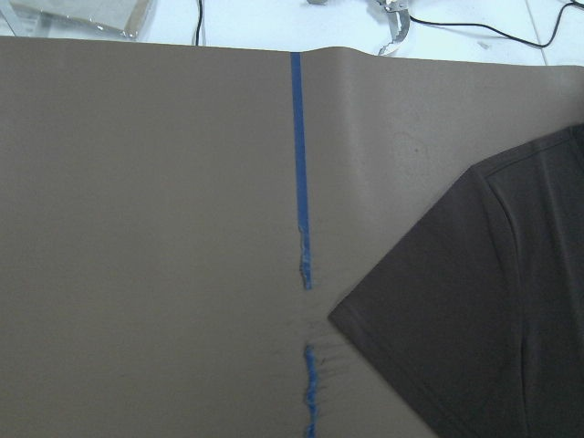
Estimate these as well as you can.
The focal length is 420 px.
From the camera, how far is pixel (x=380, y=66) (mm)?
463 mm
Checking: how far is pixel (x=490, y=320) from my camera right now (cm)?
38.2 cm
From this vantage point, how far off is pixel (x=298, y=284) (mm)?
370 mm
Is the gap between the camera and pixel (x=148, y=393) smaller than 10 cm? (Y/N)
N
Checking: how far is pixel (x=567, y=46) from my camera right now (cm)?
65.8 cm
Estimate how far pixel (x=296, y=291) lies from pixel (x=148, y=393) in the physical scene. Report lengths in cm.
14.1 cm
